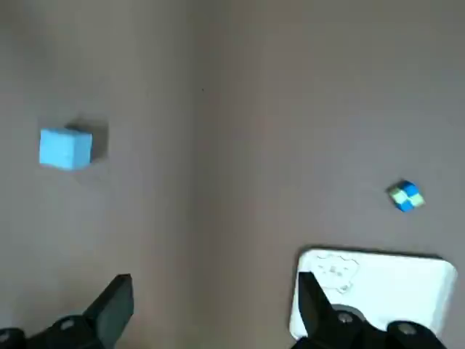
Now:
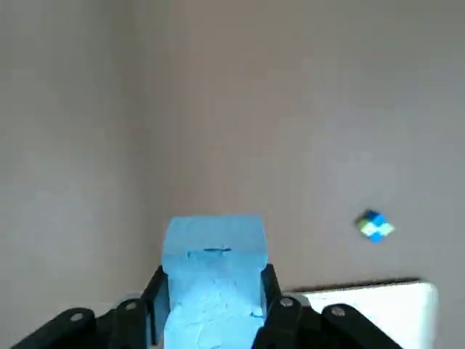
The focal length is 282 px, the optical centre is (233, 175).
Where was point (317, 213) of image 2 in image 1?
[352, 176]
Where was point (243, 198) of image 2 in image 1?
[286, 152]
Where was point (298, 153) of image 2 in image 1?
[343, 116]
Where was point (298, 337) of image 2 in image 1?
on the gripper
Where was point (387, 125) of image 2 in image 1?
[431, 99]
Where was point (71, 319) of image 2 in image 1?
on the gripper
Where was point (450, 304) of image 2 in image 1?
out of view
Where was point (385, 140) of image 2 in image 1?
[427, 113]
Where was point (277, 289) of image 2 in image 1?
on the gripper
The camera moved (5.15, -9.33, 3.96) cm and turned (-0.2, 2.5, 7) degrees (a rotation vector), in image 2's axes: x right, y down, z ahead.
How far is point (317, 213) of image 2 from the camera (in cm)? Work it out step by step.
Match in image 1: (352, 176)
Lens distortion: small
Corrected for the turn = (352, 176) rotated by (0.2, -2.5, -7) degrees = (337, 161)
Shift in y = 161 - 213 = -52 px
Pixels from centre = 161 - 175 = -14 px
Depth = (focal length * move down - pixels from centre * move ahead) / shift = (282 * (-9.33) - (-14) * 3.96) / (-52) = (-2631.06 - (-55.44)) / (-52) = -2575.62 / (-52) = 49.5 cm
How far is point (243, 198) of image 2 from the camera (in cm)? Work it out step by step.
Match in image 1: (286, 152)
Lens distortion: small
Corrected for the turn = (286, 152) rotated by (0.2, -2.5, -7) degrees = (270, 146)
Shift in y = 146 - 198 = -52 px
Pixels from centre = 146 - 175 = -29 px
Depth = (focal length * move down - pixels from centre * move ahead) / shift = (282 * (-9.33) - (-29) * 3.96) / (-52) = (-2631.06 - (-114.84)) / (-52) = -2516.22 / (-52) = 48.4 cm
